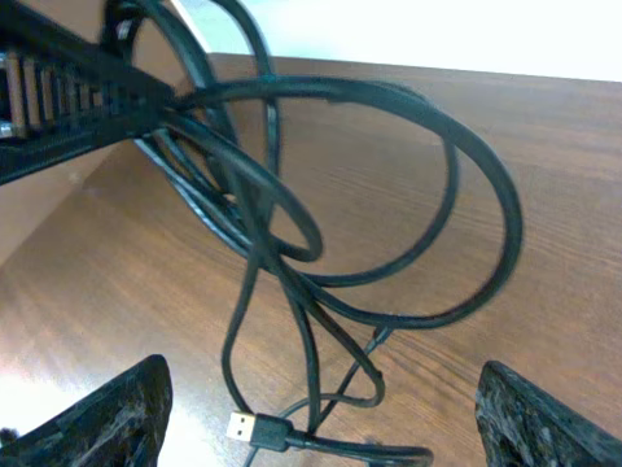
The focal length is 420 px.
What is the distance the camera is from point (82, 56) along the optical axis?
0.15 m

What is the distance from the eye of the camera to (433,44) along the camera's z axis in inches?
23.67

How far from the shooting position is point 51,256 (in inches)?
30.59

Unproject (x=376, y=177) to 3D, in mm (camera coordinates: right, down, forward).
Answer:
(87, -74, 552)

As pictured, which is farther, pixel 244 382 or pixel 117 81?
pixel 244 382

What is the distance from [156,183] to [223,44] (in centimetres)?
38.2

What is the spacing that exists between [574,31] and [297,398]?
0.51 metres

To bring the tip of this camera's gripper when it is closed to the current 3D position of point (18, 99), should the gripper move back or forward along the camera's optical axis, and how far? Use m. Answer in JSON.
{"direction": "forward", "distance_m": 0.047}

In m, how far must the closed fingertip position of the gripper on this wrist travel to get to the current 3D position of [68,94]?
0.14

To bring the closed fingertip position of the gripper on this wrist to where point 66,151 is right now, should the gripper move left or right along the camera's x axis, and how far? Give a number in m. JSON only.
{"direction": "left", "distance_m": 0.089}

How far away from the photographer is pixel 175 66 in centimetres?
95.7

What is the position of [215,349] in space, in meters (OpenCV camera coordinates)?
(-0.112, 0.137, 0.502)

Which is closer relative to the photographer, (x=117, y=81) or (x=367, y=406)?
(x=117, y=81)

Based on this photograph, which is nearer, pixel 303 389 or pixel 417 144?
pixel 303 389

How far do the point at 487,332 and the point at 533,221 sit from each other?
131 millimetres

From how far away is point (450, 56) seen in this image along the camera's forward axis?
59.9cm

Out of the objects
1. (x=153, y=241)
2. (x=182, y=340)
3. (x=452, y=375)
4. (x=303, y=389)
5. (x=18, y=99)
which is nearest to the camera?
(x=18, y=99)

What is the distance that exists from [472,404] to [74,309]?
59.0cm

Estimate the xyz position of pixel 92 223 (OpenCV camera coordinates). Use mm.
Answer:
(-398, -18, 782)

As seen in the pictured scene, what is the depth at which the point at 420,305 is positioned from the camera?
0.42 meters

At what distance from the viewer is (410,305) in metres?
0.43

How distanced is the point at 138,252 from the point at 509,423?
67.3 centimetres

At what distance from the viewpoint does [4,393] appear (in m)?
0.62

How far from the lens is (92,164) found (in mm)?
906

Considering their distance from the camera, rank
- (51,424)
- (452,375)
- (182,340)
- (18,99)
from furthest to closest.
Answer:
(182,340)
(452,375)
(18,99)
(51,424)

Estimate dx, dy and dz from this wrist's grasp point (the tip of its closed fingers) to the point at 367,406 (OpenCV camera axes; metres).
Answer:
(0.048, 0.122, 0.284)

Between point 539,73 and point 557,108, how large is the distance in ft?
0.24
